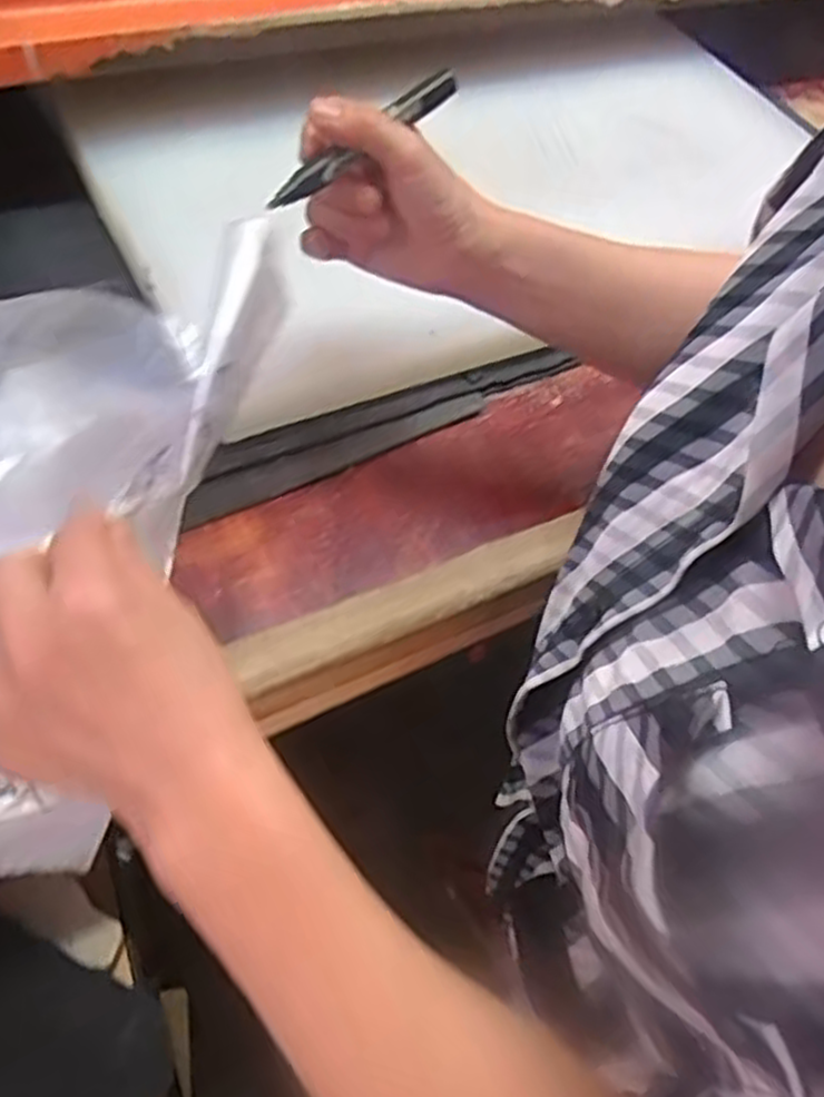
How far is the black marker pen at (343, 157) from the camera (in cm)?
41.8
